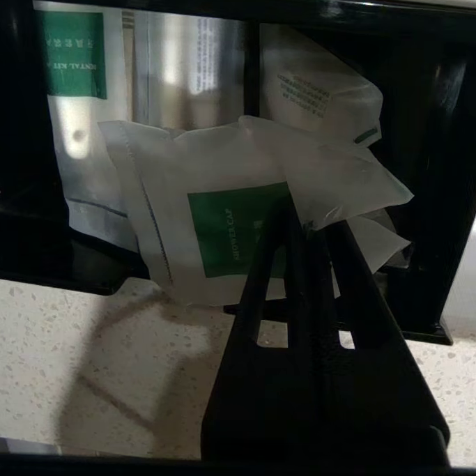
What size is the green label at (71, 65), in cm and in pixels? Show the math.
True size ≈ 2.8 cm
Endpoints: (69, 12), (73, 96)
Size in the image = sqrt((73 - 69)^2 + (96 - 12)^2) = 84 px
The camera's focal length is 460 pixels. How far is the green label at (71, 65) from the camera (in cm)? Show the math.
Distance = focal length * true size / size in the image = 460 * 2.8 / 84 = 15.3 cm
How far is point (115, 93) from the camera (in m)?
0.162
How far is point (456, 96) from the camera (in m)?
0.161
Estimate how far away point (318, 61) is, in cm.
14.9
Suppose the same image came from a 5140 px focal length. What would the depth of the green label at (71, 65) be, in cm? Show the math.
Distance = focal length * true size / size in the image = 5140 * 2.8 / 84 = 171.3 cm
